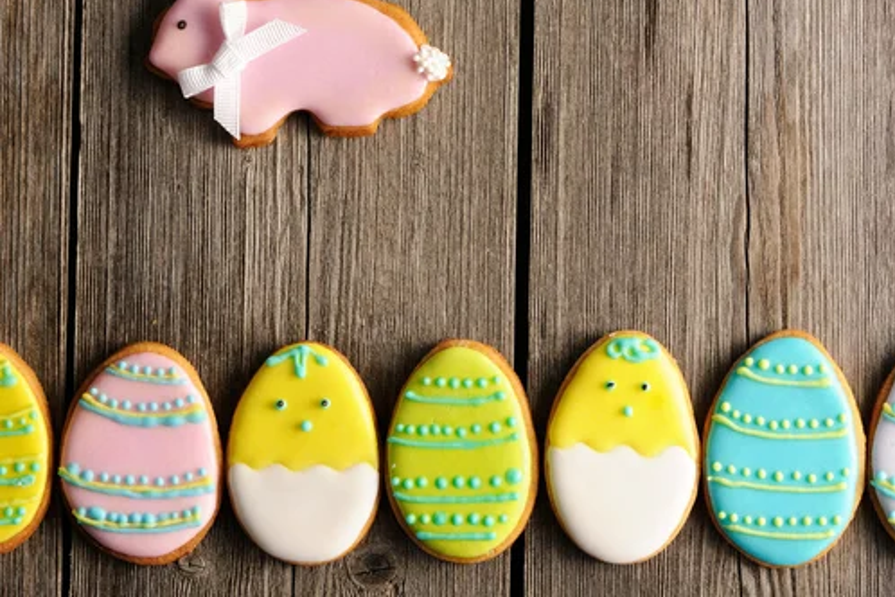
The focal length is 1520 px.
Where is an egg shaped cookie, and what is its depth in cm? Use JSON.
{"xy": [784, 452], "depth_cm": 45.8}
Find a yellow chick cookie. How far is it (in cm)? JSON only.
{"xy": [622, 450], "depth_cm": 45.7}
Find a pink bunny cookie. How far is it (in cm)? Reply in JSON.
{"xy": [286, 45], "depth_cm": 46.0}
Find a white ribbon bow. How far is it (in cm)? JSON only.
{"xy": [234, 62], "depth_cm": 45.6}
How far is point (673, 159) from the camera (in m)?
0.469
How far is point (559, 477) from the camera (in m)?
0.457
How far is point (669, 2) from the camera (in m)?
0.469
